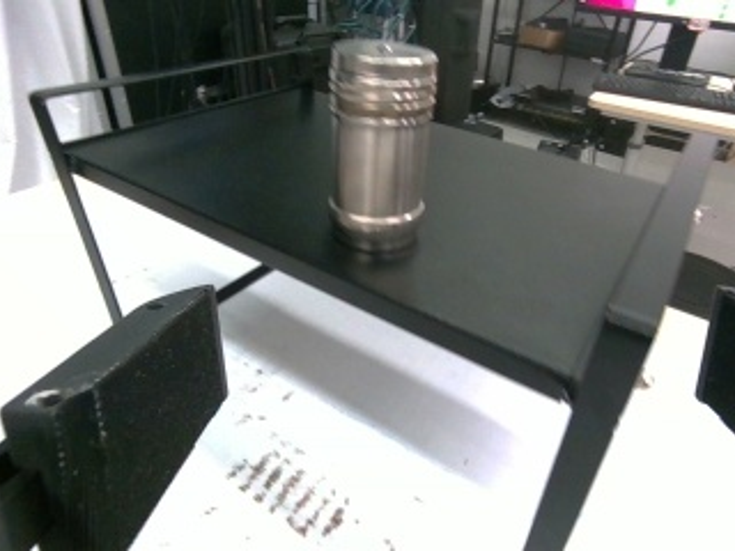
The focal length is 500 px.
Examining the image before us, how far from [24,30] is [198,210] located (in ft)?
5.36

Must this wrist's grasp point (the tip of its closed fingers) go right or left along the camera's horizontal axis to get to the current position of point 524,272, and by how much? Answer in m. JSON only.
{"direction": "right", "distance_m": 0.049}

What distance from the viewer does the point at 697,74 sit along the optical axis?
131.8cm

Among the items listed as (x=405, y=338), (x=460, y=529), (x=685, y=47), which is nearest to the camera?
(x=460, y=529)

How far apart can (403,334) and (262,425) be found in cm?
12.9

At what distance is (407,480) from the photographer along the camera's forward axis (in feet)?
0.96

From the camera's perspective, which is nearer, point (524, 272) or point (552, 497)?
point (552, 497)

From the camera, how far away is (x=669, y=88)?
1188 millimetres

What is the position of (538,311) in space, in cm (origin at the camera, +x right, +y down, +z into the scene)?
(6.6, 1.4, 18.7)

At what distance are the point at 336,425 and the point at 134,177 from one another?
0.19 m

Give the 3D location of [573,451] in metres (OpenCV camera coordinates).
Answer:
(0.069, 0.059, 0.161)

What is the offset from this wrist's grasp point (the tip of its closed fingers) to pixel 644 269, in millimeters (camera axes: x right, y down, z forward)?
(67, -8, 36)

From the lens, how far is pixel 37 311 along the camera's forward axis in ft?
1.37

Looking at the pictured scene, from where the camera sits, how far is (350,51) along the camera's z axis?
0.18m

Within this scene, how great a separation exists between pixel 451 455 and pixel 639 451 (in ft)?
0.41

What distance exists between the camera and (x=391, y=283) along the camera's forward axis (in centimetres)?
20.0

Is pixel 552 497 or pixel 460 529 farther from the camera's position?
pixel 460 529

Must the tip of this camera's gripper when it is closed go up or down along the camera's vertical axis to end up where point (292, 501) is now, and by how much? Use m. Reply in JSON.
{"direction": "down", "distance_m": 0.120}

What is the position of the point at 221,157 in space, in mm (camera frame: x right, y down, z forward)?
(-85, -70, 303)

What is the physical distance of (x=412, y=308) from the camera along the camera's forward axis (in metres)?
0.19

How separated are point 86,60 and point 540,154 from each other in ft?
5.77

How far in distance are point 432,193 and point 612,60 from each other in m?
2.78

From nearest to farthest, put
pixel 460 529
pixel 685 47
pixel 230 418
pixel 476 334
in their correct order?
pixel 476 334, pixel 460 529, pixel 230 418, pixel 685 47

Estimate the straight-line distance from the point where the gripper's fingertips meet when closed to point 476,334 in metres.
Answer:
0.07

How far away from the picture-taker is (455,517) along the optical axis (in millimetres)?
272

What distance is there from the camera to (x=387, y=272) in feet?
0.68

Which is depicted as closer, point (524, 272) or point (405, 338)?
point (524, 272)
